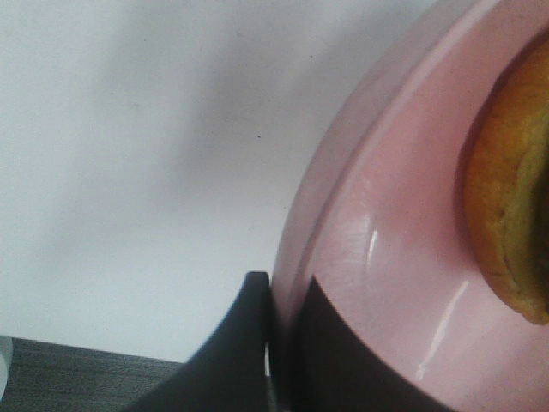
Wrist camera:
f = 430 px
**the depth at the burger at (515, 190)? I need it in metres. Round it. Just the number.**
0.11

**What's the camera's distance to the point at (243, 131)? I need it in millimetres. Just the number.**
204

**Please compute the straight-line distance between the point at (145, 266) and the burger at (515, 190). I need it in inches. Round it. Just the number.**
6

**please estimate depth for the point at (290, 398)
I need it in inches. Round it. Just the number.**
4

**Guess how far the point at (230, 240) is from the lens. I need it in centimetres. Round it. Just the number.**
22

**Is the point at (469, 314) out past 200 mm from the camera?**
no

